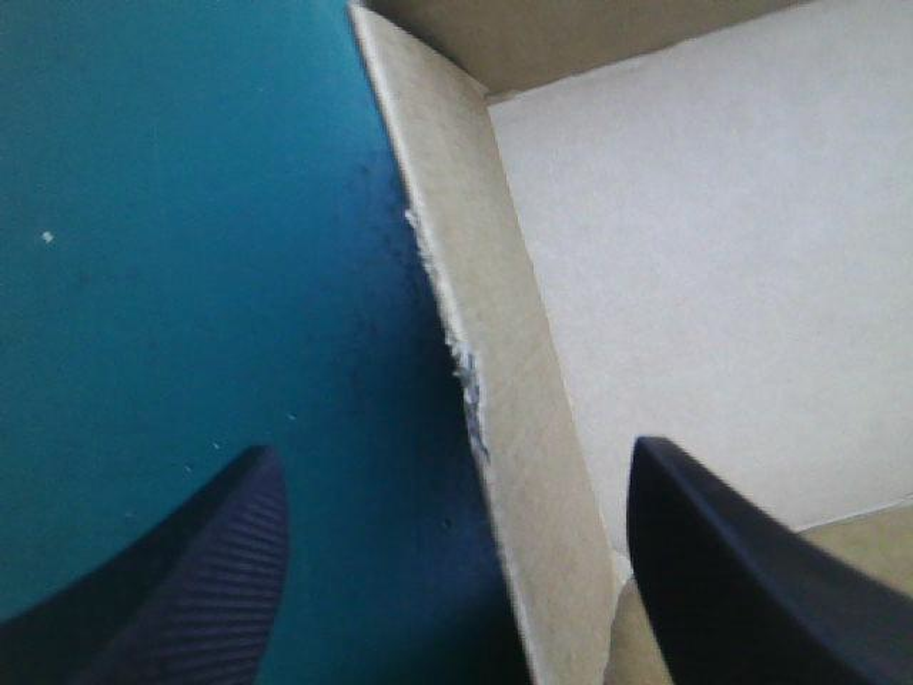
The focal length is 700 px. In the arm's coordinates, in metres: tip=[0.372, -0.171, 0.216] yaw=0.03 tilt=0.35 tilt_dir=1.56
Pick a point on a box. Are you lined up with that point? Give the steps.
Box: pixel (661, 189)
Going straight down, the gripper lands at: (450, 387)
Gap right in the picture ≈ 0.078 m
Gap up in the picture ≈ 0.071 m
Picture right, in the arm's axes = (cos(yaw), sin(yaw)) = (cos(0.03), sin(0.03)) = (1.000, 0.030)
Picture up, in the arm's axes = (-sin(yaw), cos(yaw)) = (-0.030, 1.000)
Move = gap right × picture right + gap up × picture up = 0.078 × (1.000, 0.030) + 0.071 × (-0.030, 1.000) = (0.076, 0.073) m
Target = tip + move = (0.372, -0.171) + (0.076, 0.073) = (0.448, -0.098) m
Length of the move = √(0.076² + 0.073²) = 0.105 m
Lined up (within 0.02 m)? 0.105 ≥ 0.02, so no
